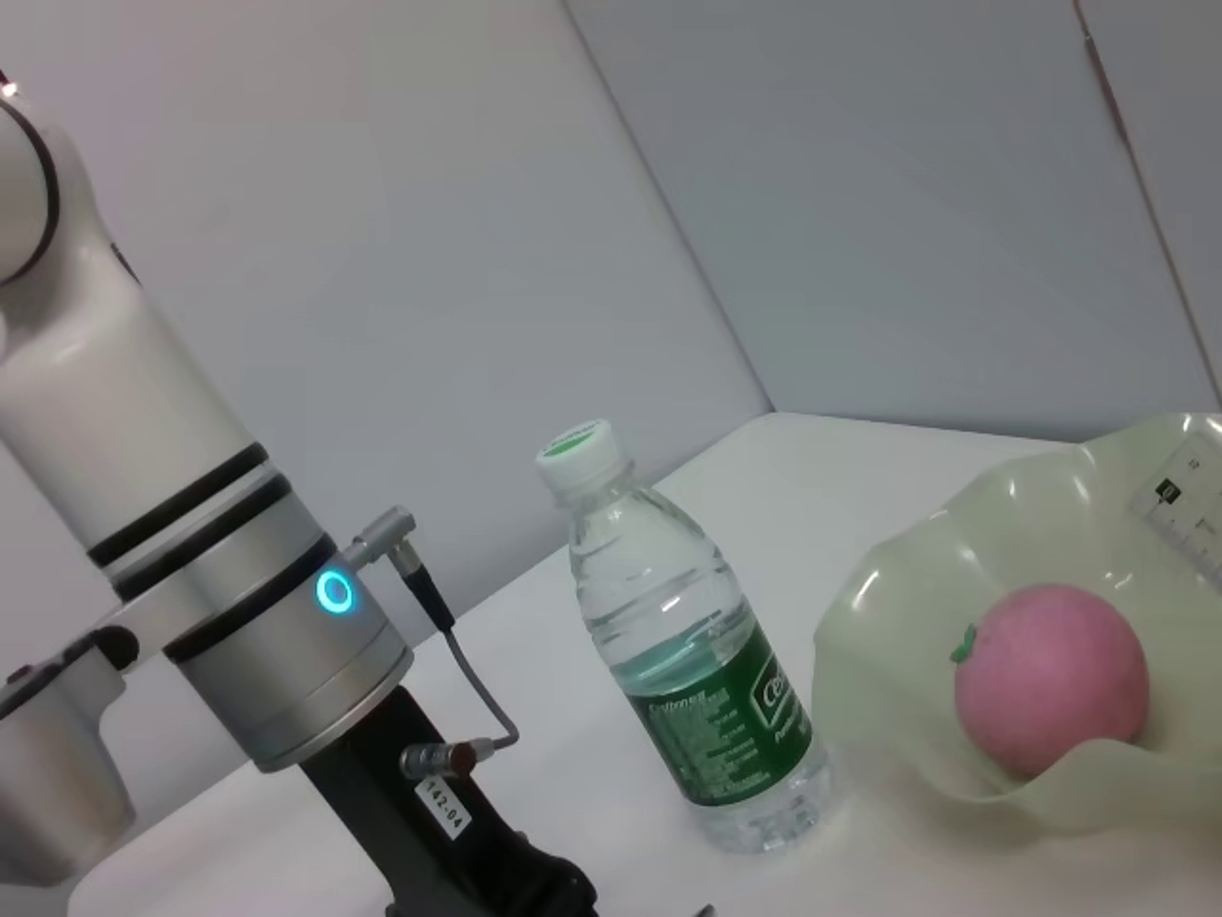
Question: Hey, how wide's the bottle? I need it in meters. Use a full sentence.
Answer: A gripper closing on the bottle needs an opening of about 0.059 m.

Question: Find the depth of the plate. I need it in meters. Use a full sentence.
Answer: The distance between the camera and the plate comes out to 0.504 m.

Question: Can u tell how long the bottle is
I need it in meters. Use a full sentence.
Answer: The overall length of the bottle works out to 0.182 m.

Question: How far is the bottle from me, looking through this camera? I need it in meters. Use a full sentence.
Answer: The distance between the camera and the bottle comes out to 0.425 m.

